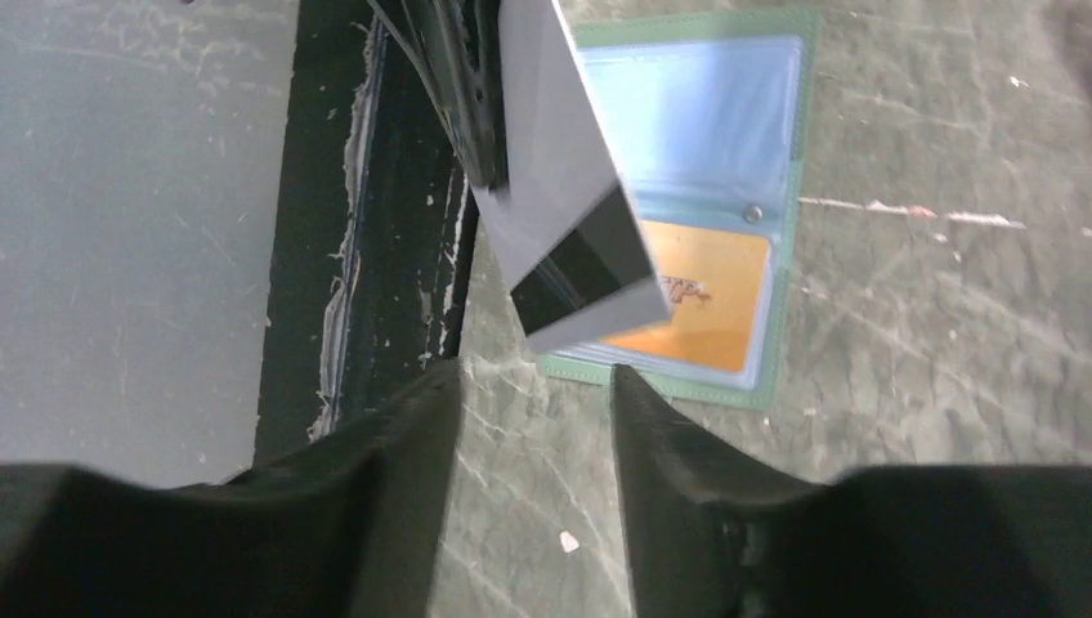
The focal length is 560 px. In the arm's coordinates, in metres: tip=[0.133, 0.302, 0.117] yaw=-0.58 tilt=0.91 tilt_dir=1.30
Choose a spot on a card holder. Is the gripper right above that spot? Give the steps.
Card holder: pixel (699, 77)
Going straight down, the gripper lands at: (624, 346)
Error right in the picture: about 0.031 m
Error up in the picture: about 0.112 m
Picture right, in the arm's axes = (cos(yaw), sin(yaw)) = (cos(-0.58), sin(-0.58)) = (0.836, -0.548)
Picture up, in the arm's axes = (-sin(yaw), cos(yaw)) = (0.548, 0.836)
Move = error right * picture right + error up * picture up = 0.031 * (0.836, -0.548) + 0.112 * (0.548, 0.836) = (0.087, 0.077) m
New position = tip + move = (0.133, 0.302) + (0.087, 0.077) = (0.220, 0.379) m
Length of the move = sqrt(0.087^2 + 0.077^2) = 0.116 m
Lined up (within 0.02 m)? 0.116 >= 0.02, so no
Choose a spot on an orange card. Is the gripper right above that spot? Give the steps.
Orange card: pixel (711, 260)
Going straight down, the gripper lands at: (624, 346)
Error right in the picture: about 0.036 m
Error up in the picture: about 0.037 m
Picture right, in the arm's axes = (cos(yaw), sin(yaw)) = (cos(-0.58), sin(-0.58)) = (0.836, -0.548)
Picture up, in the arm's axes = (-sin(yaw), cos(yaw)) = (0.548, 0.836)
Move = error right * picture right + error up * picture up = 0.036 * (0.836, -0.548) + 0.037 * (0.548, 0.836) = (0.050, 0.011) m
New position = tip + move = (0.133, 0.302) + (0.050, 0.011) = (0.183, 0.313) m
Length of the move = sqrt(0.050^2 + 0.011^2) = 0.051 m
Lined up (within 0.02 m)? 0.051 >= 0.02, so no
